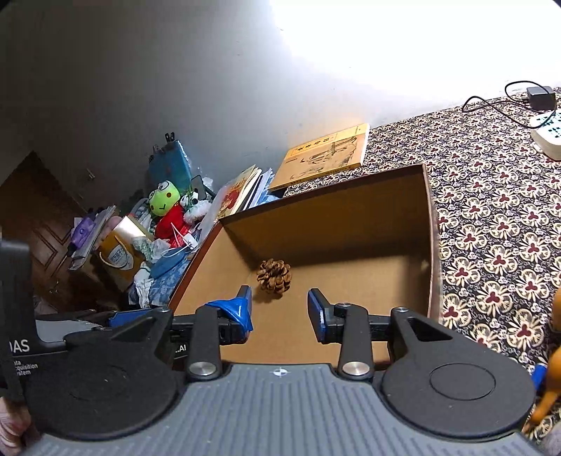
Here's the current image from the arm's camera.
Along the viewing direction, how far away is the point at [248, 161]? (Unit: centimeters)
82.4 cm.
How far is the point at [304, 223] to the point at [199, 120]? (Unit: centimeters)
The distance is about 61.3 cm.
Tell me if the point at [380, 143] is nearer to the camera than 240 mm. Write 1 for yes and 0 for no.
0
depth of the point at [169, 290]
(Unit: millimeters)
Roughly 625 mm.
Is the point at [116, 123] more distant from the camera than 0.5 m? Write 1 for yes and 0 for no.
1
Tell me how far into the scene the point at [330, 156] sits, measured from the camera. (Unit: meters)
0.573 m or so.
